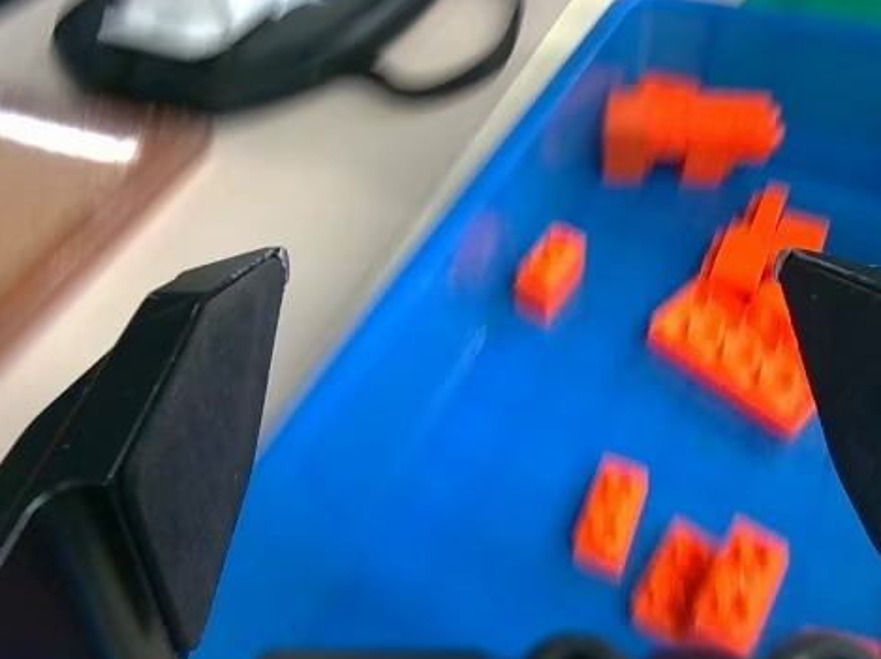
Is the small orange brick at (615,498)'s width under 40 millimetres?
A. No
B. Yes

B.

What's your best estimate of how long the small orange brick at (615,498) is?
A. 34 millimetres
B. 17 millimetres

A.

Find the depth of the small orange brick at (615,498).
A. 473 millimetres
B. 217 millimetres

B.

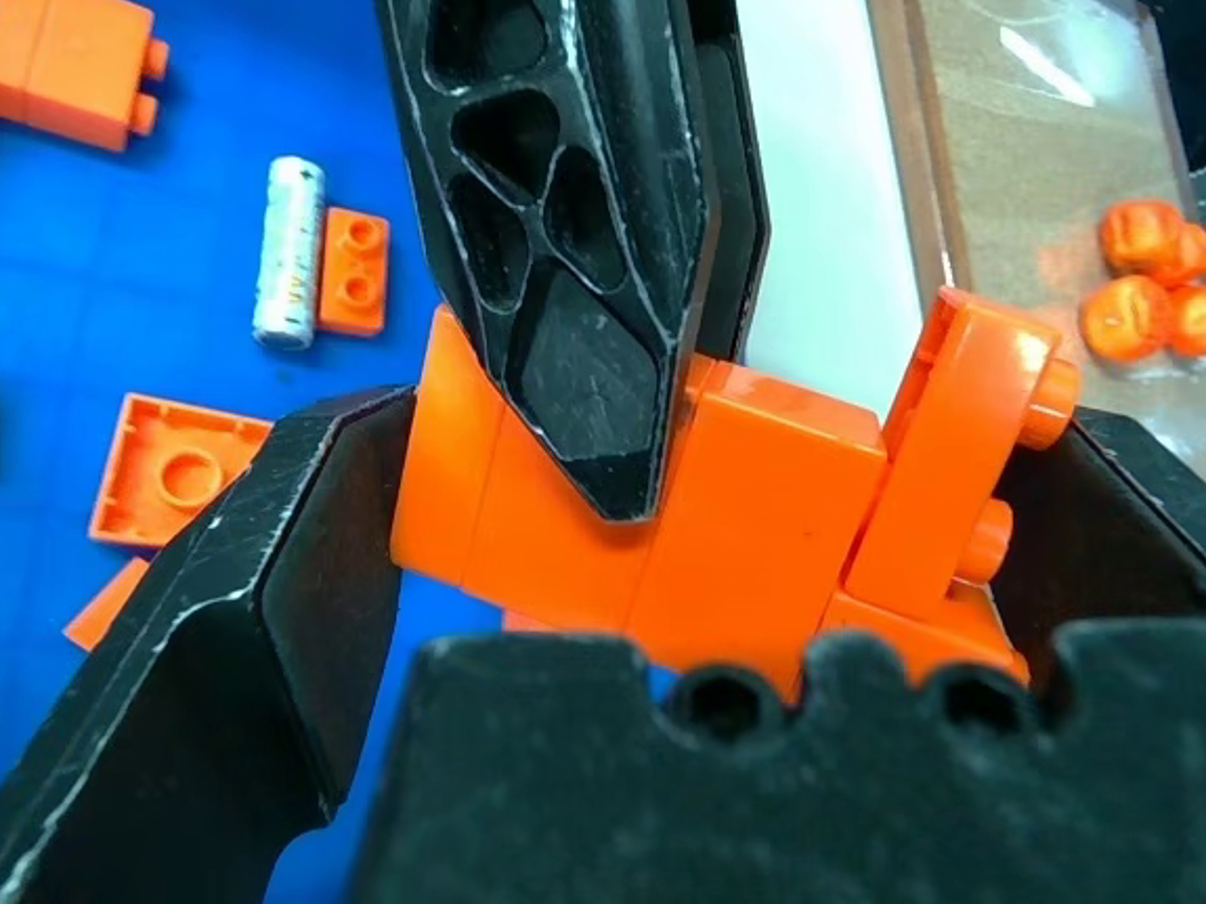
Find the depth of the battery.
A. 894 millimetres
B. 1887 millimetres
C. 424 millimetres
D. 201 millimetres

D.

